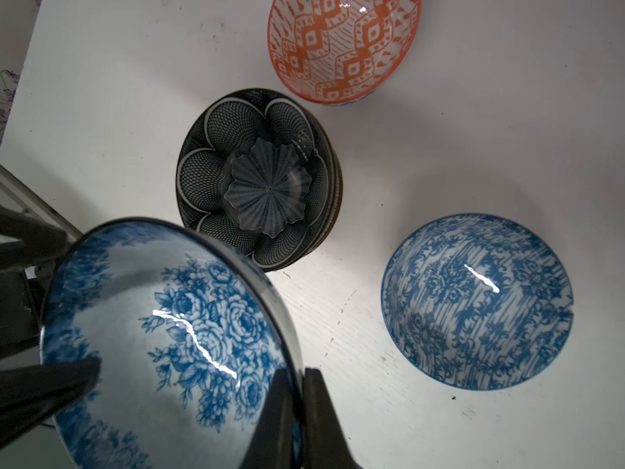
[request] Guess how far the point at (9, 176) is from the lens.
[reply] 36.9 cm
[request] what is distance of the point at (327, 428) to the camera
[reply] 6.7 cm
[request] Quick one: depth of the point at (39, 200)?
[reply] 36.0 cm
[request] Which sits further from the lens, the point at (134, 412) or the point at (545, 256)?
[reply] the point at (545, 256)
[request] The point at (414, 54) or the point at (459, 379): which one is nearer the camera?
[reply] the point at (459, 379)
